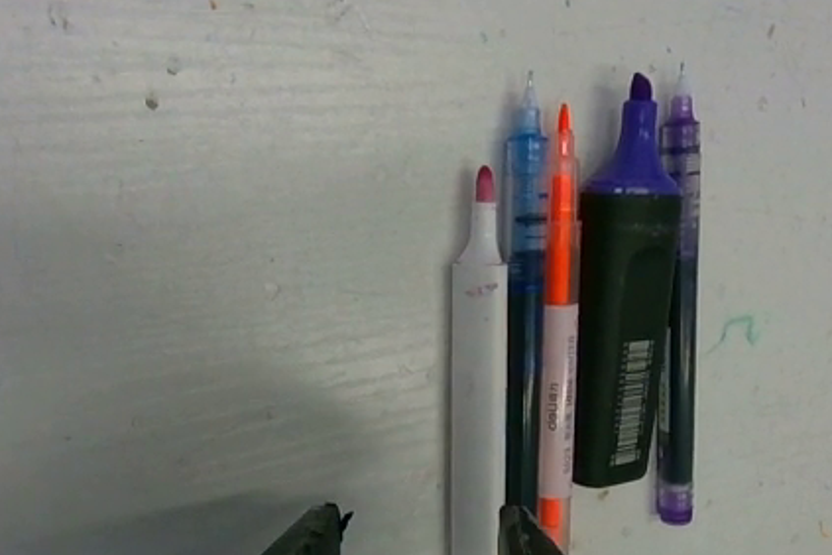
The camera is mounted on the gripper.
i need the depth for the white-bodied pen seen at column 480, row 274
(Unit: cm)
In this image, the depth of the white-bodied pen seen at column 480, row 274 is roughly 16.7 cm.

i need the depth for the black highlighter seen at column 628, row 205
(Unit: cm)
In this image, the depth of the black highlighter seen at column 628, row 205 is roughly 17.4 cm.

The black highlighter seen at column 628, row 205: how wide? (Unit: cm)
To grasp the black highlighter seen at column 628, row 205, the gripper must open about 2.2 cm.

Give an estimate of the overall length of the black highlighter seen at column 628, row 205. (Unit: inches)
The estimated length of the black highlighter seen at column 628, row 205 is 3.9 in.

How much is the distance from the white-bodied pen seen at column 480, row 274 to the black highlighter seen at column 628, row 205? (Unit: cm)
The distance from the white-bodied pen seen at column 480, row 274 to the black highlighter seen at column 628, row 205 is 3.8 cm.

